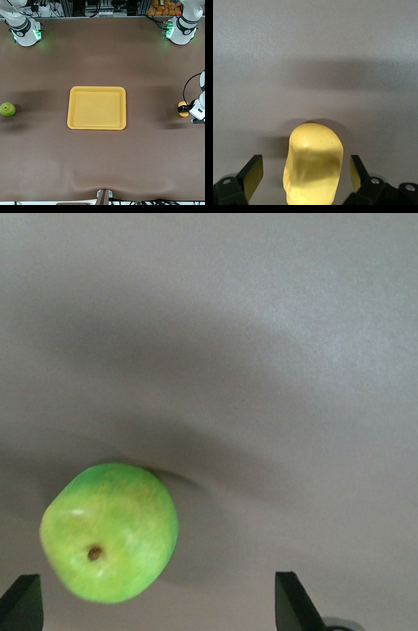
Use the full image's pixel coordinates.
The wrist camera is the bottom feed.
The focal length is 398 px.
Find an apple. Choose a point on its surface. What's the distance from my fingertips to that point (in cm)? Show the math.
Where the fingertips would meet: at (158, 580), depth ≈ 16.4 cm
Apple: at (110, 531), depth ≈ 20.7 cm
Ahead = object depth - fingertip depth = 20.7 - 16.4 = 4.3 cm
Right of the fingertips ≈ -2.8 cm
Down from the fingertips ≈ -0.9 cm
Distance = √(ahead² + right² + down²) = √(4.3² + (-2.8)² + (-0.9)²) = 5.2 cm
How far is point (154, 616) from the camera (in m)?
0.297
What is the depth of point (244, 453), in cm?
25.4
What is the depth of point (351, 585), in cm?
26.7
